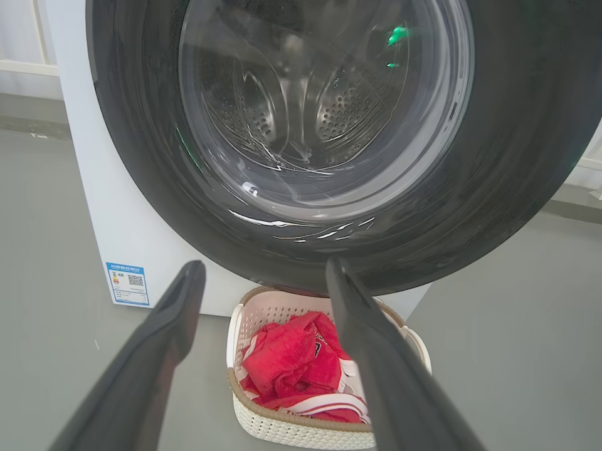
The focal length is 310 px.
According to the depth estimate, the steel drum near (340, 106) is 42.5 centimetres from the camera.
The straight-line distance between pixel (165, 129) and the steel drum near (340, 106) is 23.4 centimetres.
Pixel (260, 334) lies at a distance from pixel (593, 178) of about 189.2 centimetres.
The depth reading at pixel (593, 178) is 159.6 centimetres.
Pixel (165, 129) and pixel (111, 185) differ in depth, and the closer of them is pixel (165, 129).
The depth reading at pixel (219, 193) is 42.7 centimetres.
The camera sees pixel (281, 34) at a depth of 37.5 centimetres.
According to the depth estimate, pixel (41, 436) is 40.1 centimetres from the camera.
